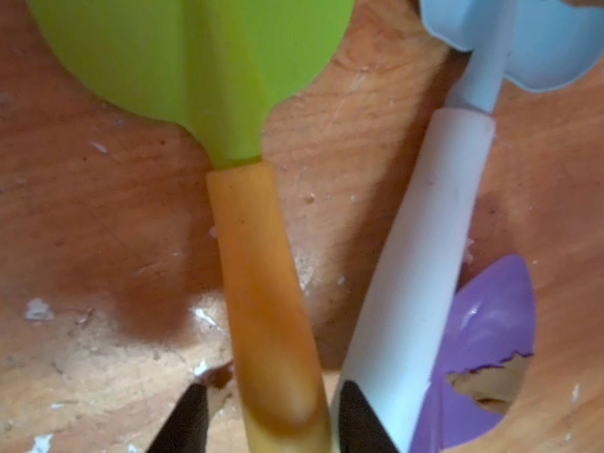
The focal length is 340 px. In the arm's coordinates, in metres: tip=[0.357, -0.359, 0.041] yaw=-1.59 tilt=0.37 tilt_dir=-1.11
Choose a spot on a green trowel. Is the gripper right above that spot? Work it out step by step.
Green trowel: at (186, 17)
Spot straight below the gripper: (267, 400)
Error right in the image ≈ -0.015 m
Error up in the image ≈ 0.092 m
Image right, in the arm's axes = (cos(yaw), sin(yaw)) = (cos(-1.59), sin(-1.59)) = (-0.019, -1.000)
Image up, in the arm's axes = (-sin(yaw), cos(yaw)) = (1.000, -0.019)
Move = error right * image right + error up * image up = -0.015 * (-0.019, -1.000) + 0.092 * (1.000, -0.019) = (0.092, 0.013) m
Target = tip + move = (0.357, -0.359) + (0.092, 0.013) = (0.449, -0.346) m
Distance to move = sqrt(0.092^2 + 0.013^2) = 0.093 m
Lined up (within 0.02 m)? 0.093 >= 0.02, so no
